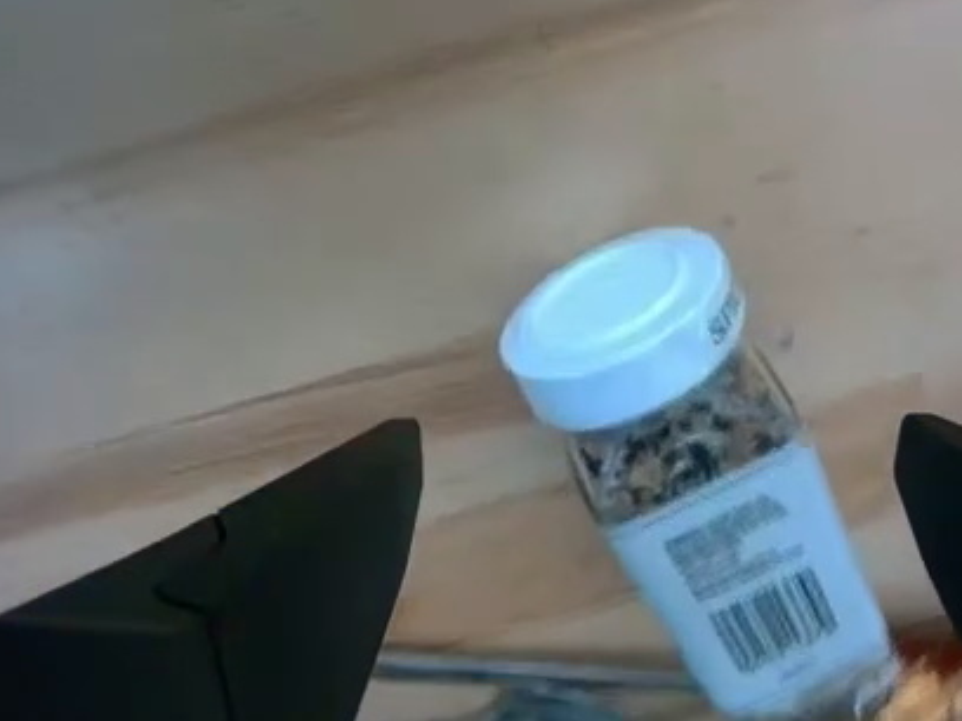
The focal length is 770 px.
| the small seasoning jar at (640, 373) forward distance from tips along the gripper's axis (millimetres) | 17 |
